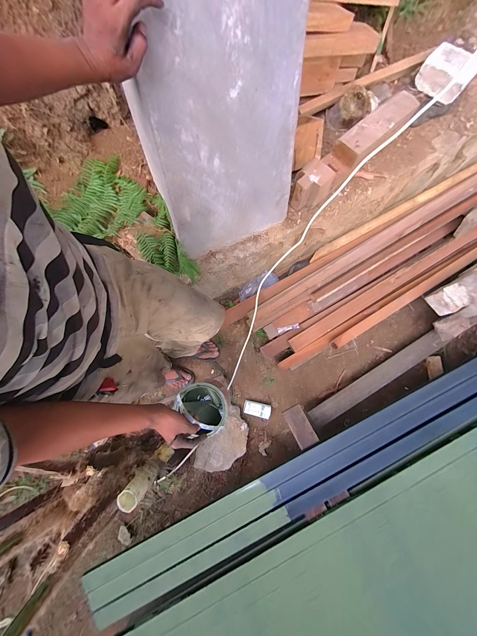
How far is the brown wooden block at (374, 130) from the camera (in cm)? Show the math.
Opposite edges: (337, 160), (413, 95)
Actual span ~ 40.2 cm
Span in pixels = sqrt((413 - 337)**2 + (160 - 95)**2) = 100 px
Focal length ~ 230 px
Depth = focal length * actual span / span in pixels = 230 * 40.2 / 100 = 92.5 cm
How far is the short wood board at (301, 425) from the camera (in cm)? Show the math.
Opposite edges: (290, 408), (310, 446)
Actual span ~ 18.7 cm
Span in pixels = sqrt((310 - 290)**2 + (446 - 408)**2) = 43 px
Depth = focal length * actual span / span in pixels = 230 * 18.7 / 43 = 100.0 cm
